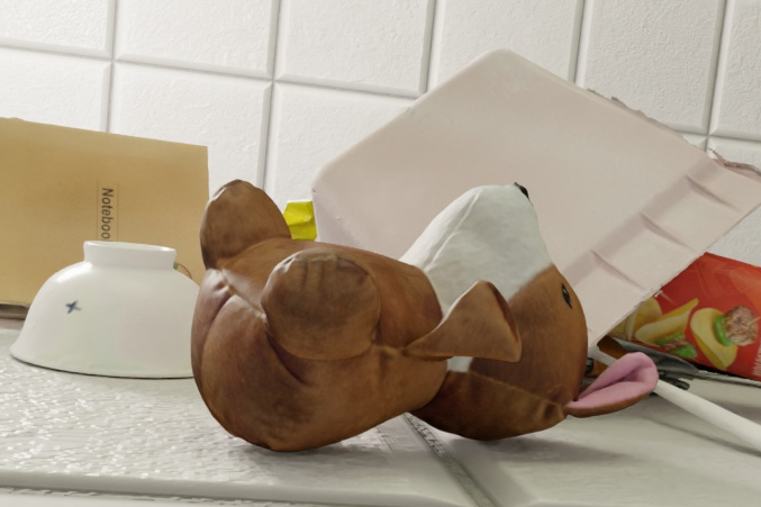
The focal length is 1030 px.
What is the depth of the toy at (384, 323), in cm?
44.3
